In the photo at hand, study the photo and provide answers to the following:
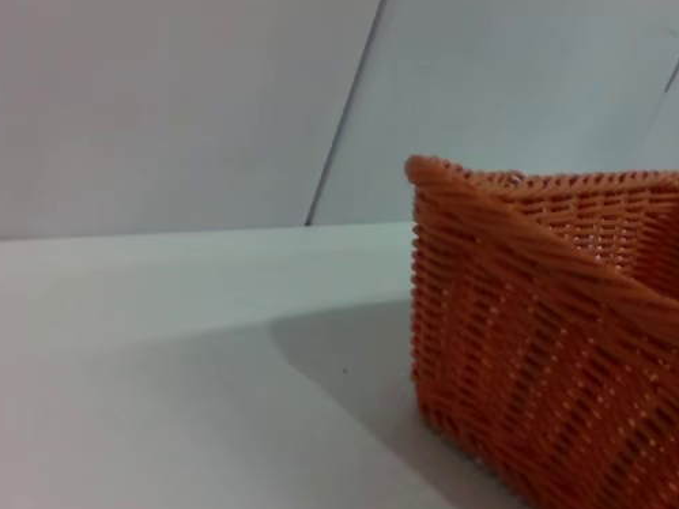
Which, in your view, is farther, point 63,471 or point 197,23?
point 197,23

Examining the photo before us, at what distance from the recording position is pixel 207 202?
46.7 centimetres

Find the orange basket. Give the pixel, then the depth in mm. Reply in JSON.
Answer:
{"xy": [592, 364], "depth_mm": 289}

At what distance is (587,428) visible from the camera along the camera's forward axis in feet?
0.99

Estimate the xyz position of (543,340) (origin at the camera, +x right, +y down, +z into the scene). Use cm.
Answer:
(7.5, 3.2, 30.3)

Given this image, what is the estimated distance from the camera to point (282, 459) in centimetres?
32.1

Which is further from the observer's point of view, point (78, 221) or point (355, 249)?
point (355, 249)

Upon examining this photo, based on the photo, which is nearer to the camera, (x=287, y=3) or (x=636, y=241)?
(x=287, y=3)

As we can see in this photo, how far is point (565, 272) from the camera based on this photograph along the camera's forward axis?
28.2 centimetres

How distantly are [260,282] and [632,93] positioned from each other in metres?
0.41

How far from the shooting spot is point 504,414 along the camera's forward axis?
0.33m

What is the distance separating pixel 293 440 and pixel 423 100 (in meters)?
0.28

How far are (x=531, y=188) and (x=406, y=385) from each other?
0.12 m

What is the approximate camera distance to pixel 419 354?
36.1 cm

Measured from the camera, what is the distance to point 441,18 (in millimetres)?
503

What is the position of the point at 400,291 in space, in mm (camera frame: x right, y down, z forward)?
(37, 23, 502)

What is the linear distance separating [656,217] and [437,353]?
24.6 centimetres

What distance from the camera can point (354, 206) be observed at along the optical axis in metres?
0.55
